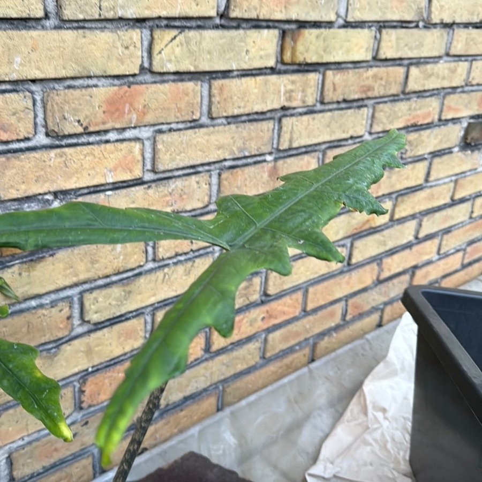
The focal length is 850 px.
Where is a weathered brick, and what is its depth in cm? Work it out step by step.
Position in the image: (120, 106)
Edges: (45, 114), (200, 99)
Apparent size = √((200 − 45)² + (114 − 99)²) = 156 px
Real size ≈ 18.5 cm
Depth = focal length × real size ÷ apparent size = 850 × 18.5 ÷ 156 = 100.8 cm
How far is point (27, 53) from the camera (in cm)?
92.7
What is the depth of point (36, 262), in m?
1.015
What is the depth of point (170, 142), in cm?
108.0
